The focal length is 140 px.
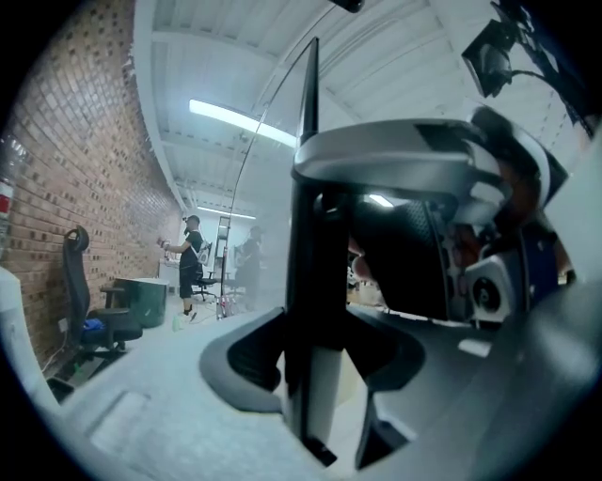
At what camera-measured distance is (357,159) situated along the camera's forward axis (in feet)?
0.18

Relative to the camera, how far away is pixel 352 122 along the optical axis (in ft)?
4.09
